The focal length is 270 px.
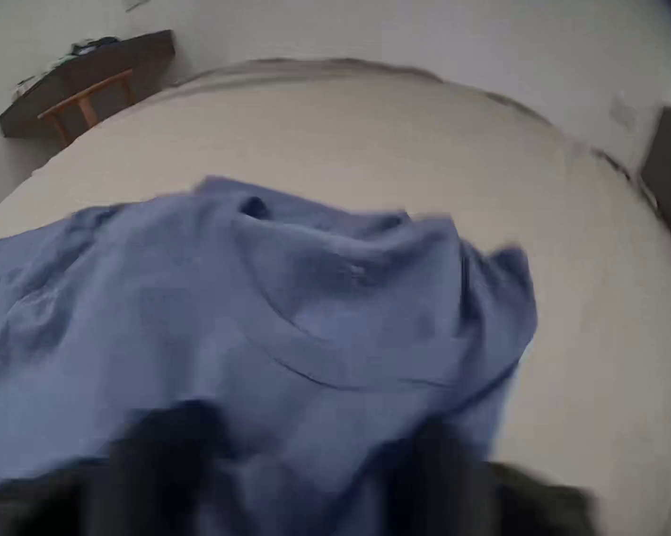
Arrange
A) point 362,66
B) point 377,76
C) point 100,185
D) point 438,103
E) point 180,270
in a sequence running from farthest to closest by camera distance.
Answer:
point 362,66
point 377,76
point 438,103
point 100,185
point 180,270

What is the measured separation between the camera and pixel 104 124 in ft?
1.322

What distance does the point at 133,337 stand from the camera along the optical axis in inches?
4.87

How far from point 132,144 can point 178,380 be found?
362 millimetres

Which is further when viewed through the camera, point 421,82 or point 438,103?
point 421,82

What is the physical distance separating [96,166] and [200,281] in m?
0.296

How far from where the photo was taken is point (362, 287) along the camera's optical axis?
0.164 m

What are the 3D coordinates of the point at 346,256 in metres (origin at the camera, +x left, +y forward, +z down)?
(-0.007, 0.164, -0.007)

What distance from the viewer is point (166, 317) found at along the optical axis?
0.448ft

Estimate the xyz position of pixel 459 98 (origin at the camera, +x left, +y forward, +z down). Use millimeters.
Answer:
(-328, 561, -428)

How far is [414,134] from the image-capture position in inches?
12.28

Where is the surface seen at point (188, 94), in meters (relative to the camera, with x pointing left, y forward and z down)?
(0.306, 0.459, -0.398)

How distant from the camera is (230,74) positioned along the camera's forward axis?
2.025ft

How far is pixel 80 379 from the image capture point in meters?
0.102

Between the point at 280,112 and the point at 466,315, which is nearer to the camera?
the point at 466,315

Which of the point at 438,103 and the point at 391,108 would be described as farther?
the point at 438,103

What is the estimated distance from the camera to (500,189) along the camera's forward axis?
244mm

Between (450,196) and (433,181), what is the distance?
24mm

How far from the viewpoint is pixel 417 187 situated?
0.220 m

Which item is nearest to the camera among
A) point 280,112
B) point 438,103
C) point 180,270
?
point 180,270

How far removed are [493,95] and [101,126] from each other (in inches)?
49.16

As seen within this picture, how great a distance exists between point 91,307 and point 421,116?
1.543 ft

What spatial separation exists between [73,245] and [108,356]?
13.9cm
